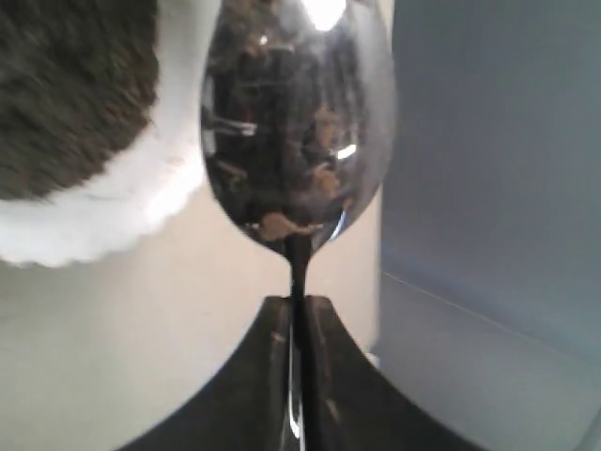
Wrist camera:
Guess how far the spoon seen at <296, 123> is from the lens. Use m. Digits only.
0.097
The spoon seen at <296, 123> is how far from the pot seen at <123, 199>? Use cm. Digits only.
12.2
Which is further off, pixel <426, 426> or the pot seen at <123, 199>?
pot seen at <123, 199>
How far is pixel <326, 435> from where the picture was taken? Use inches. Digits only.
2.5
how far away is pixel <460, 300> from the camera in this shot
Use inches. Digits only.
33.8
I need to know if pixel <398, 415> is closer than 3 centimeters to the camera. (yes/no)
No
